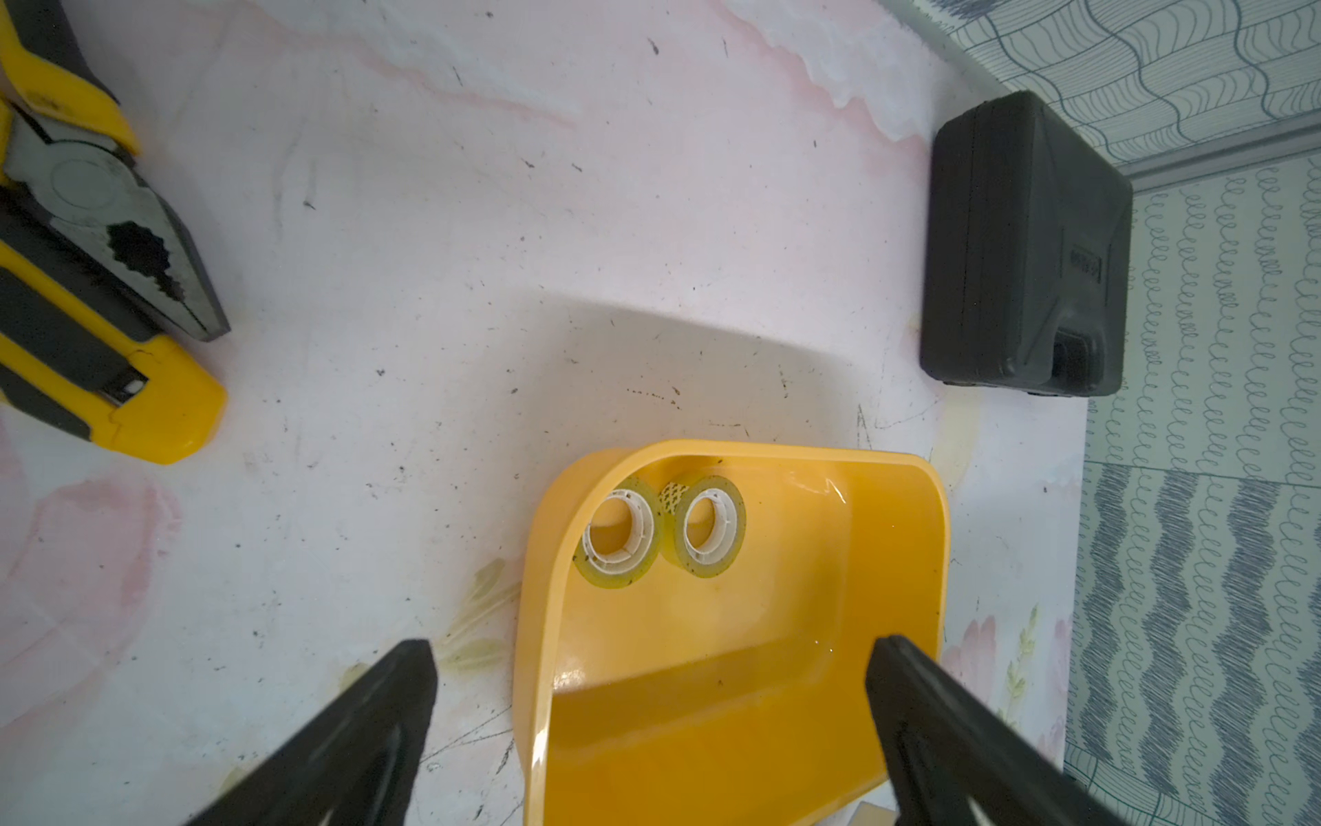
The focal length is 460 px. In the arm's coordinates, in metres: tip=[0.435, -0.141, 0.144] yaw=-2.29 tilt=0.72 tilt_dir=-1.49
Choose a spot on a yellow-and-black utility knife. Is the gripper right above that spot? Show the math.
Yellow-and-black utility knife: at (103, 270)
Spot straight below the gripper: (553, 576)
Offset right in the image ~ -0.115 m
Offset up in the image ~ 0.086 m
Image right, in the arm's axes = (cos(yaw), sin(yaw)) = (cos(-2.29), sin(-2.29)) = (-0.659, -0.752)
Image up, in the arm's axes = (-sin(yaw), cos(yaw)) = (0.752, -0.659)
Move = offset right * image right + offset up * image up = -0.115 * (-0.659, -0.752) + 0.086 * (0.752, -0.659) = (0.140, 0.030) m
New position = tip + move = (0.435, -0.141) + (0.140, 0.030) = (0.575, -0.111) m
Length of the move = sqrt(0.140**2 + 0.030**2) = 0.143 m
Lined up (within 0.02 m)? 0.143 >= 0.02, so no
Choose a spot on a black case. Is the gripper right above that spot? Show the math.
Black case: at (1029, 219)
Spot straight below the gripper: (553, 576)
Offset right in the image ~ 0.332 m
Offset up in the image ~ 0.171 m
Image right, in the arm's axes = (cos(yaw), sin(yaw)) = (cos(-2.29), sin(-2.29)) = (-0.659, -0.752)
Image up, in the arm's axes = (-sin(yaw), cos(yaw)) = (0.752, -0.659)
Move = offset right * image right + offset up * image up = 0.332 * (-0.659, -0.752) + 0.171 * (0.752, -0.659) = (-0.090, -0.362) m
New position = tip + move = (0.435, -0.141) + (-0.090, -0.362) = (0.345, -0.503) m
Length of the move = sqrt((-0.090)**2 + (-0.362)**2) = 0.373 m
Lined up (within 0.02 m)? 0.373 >= 0.02, so no
